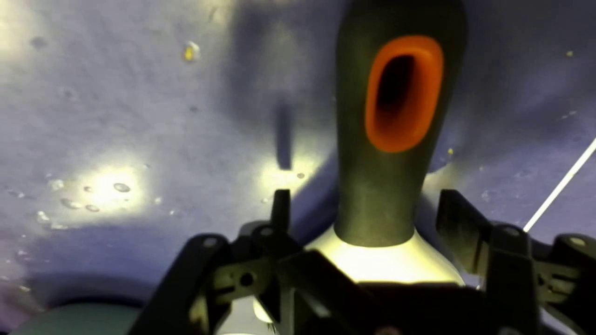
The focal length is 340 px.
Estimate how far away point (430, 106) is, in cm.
10.1
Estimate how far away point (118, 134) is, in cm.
14.6
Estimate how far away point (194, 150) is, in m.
0.152
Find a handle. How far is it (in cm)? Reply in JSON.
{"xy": [402, 36], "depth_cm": 8.8}
